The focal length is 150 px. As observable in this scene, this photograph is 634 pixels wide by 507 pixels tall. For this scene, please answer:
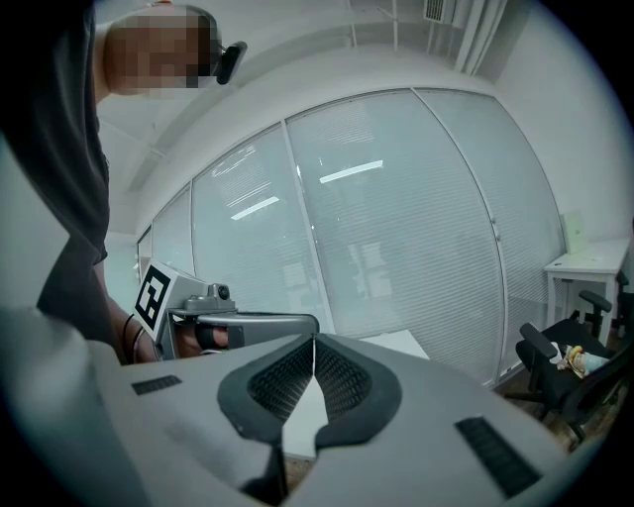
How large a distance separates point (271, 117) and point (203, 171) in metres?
0.798

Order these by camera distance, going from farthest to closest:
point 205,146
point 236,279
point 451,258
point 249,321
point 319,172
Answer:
point 205,146 → point 236,279 → point 319,172 → point 451,258 → point 249,321

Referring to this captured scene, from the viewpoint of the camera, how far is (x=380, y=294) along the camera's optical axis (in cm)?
72.8

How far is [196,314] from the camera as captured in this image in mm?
121

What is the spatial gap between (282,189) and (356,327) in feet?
3.012

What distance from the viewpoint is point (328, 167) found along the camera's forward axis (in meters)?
0.830

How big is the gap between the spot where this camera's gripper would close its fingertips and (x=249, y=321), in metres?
0.051

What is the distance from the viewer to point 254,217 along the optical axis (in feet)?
3.030

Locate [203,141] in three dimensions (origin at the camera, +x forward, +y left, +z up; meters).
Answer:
(1.157, 1.247, 1.234)

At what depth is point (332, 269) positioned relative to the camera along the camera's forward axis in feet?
2.617

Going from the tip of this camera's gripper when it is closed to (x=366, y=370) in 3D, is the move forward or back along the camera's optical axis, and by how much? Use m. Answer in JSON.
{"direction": "back", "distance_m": 0.048}

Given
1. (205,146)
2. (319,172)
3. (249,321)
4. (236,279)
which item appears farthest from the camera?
(205,146)

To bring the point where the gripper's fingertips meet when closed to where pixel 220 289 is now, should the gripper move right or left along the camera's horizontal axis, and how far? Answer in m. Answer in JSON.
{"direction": "left", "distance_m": 0.113}

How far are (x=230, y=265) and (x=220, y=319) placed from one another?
0.984 metres

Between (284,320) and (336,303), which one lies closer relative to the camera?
(284,320)

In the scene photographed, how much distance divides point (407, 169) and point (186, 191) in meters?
1.902

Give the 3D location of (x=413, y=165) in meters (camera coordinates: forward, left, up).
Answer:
(0.706, -0.551, 0.512)

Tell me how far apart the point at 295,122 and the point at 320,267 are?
3.586 feet

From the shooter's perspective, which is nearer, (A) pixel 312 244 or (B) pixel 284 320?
(B) pixel 284 320

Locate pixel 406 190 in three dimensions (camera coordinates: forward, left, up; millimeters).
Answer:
(716, -485, 349)

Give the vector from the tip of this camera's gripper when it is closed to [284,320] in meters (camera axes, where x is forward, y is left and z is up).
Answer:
(0.012, 0.021, -0.003)

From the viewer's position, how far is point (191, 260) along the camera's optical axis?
1.050m

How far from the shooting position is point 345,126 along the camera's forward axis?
0.819 meters

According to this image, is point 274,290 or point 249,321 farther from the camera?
point 274,290

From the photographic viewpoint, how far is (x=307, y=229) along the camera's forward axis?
823 millimetres

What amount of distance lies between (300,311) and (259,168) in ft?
3.275

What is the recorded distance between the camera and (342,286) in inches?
30.72
